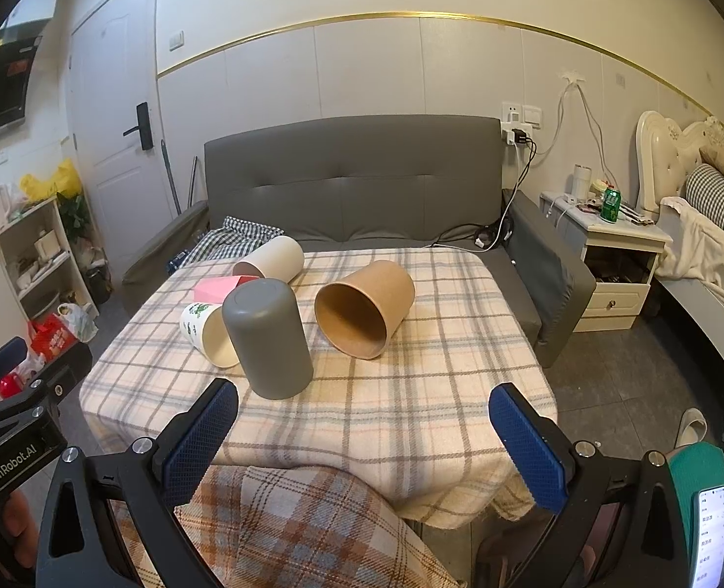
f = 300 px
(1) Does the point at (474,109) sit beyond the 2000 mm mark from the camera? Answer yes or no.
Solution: no
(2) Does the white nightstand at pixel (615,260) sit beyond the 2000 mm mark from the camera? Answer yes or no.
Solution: no
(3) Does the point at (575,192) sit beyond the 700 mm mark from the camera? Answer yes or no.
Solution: yes
